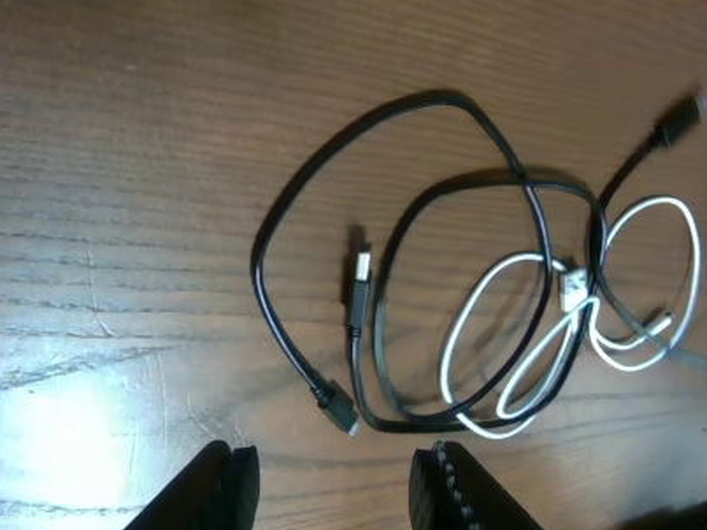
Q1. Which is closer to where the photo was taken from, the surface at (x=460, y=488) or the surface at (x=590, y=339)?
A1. The surface at (x=460, y=488), it seems.

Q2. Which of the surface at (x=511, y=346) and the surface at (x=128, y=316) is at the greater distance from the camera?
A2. It's the surface at (x=511, y=346).

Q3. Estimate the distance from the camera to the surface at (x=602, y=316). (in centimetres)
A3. 35.0 cm.

